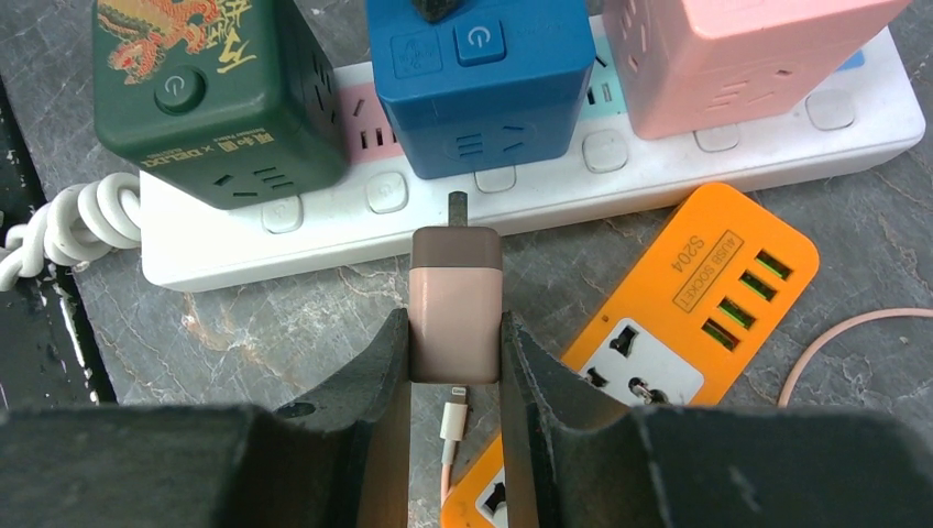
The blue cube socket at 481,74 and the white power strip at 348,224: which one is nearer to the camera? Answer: the blue cube socket
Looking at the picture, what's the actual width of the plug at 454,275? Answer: roughly 1.0 in
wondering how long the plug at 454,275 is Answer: roughly 2.3 in
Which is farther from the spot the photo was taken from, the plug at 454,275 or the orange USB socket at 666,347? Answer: the orange USB socket
